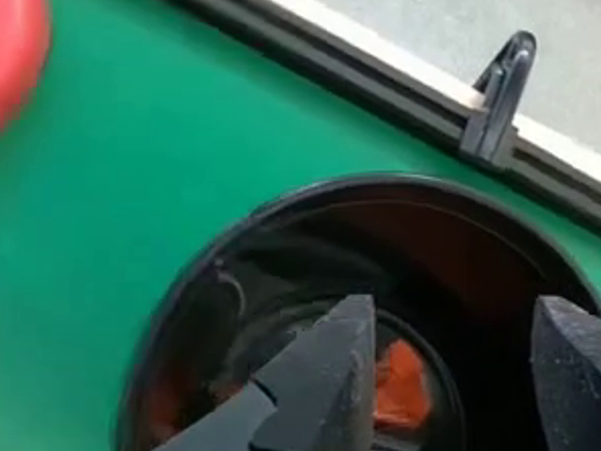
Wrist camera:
> What is the distance between pixel column 472, row 281 and pixel column 421, row 238, measured point to point (mm)? Number only.
26
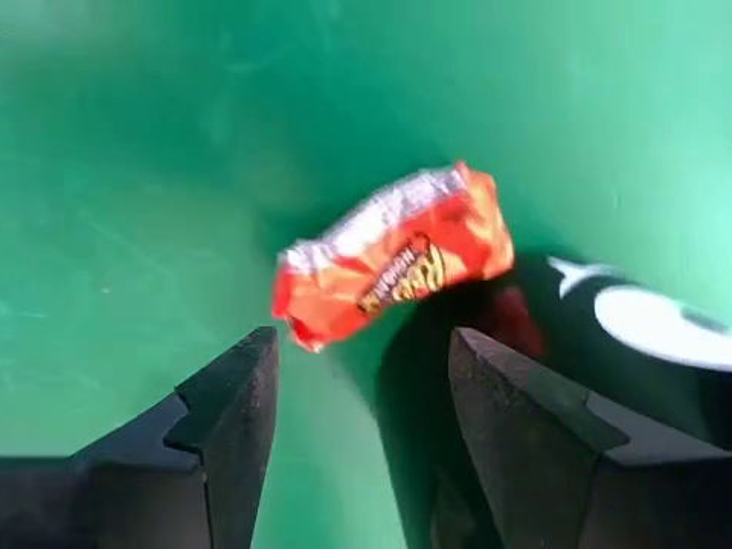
> What is the distance between pixel column 357, row 131 and pixel column 400, row 214, measured point to point (mm)? Number only.
27
